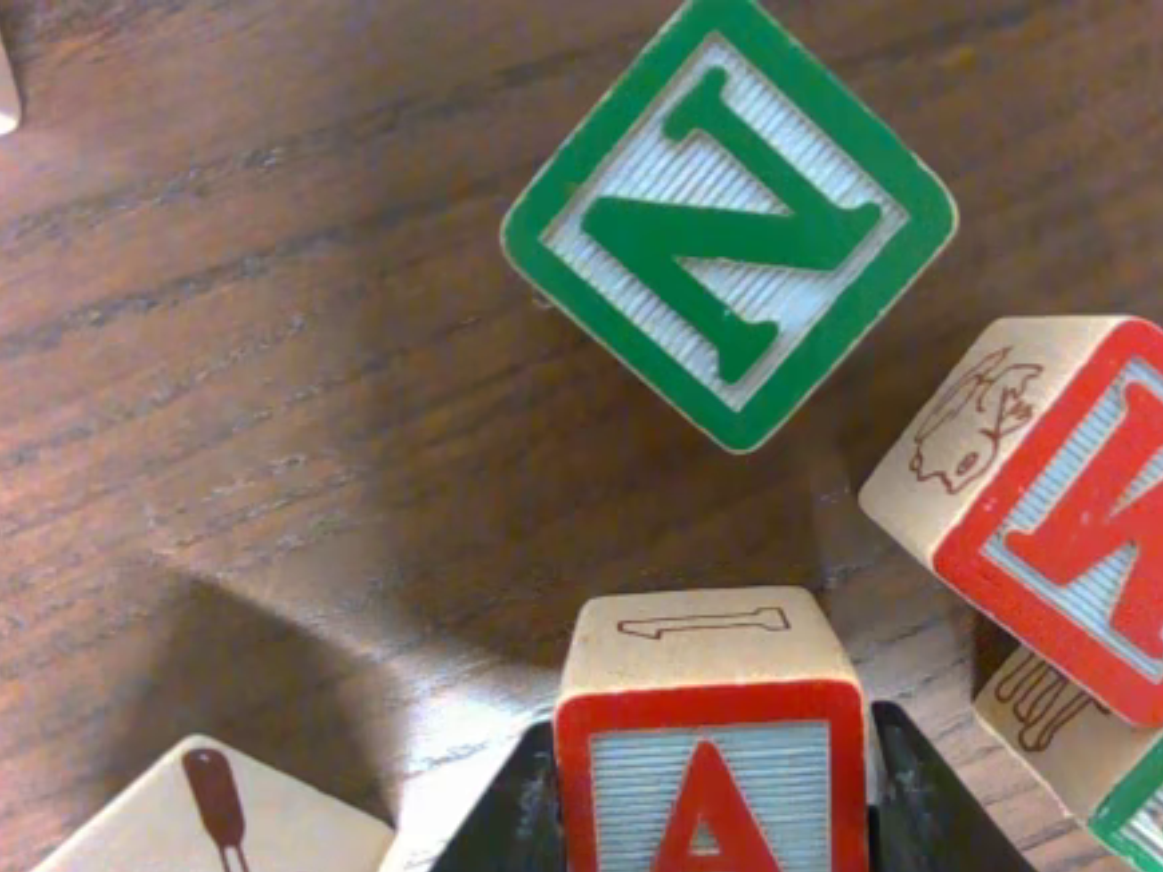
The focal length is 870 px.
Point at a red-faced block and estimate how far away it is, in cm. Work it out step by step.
Location: (712, 696)
Edges: (562, 783), (863, 761)
Size in the image = √((863 − 562)² + (783 − 761)²) = 302 px
Actual size ≈ 2.9 cm
Distance = focal length × actual size / size in the image = 870 × 2.9 / 302 = 8.4 cm
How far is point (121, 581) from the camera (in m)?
0.107
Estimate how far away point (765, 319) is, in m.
0.075
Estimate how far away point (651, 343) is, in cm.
7.6
